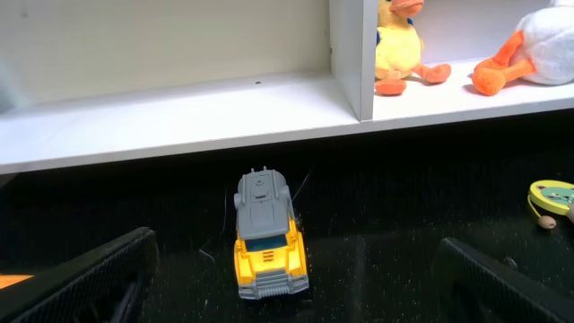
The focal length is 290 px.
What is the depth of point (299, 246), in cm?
23.0
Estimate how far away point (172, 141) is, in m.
0.30
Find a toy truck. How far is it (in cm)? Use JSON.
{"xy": [270, 248], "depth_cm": 22.3}
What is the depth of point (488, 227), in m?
0.28
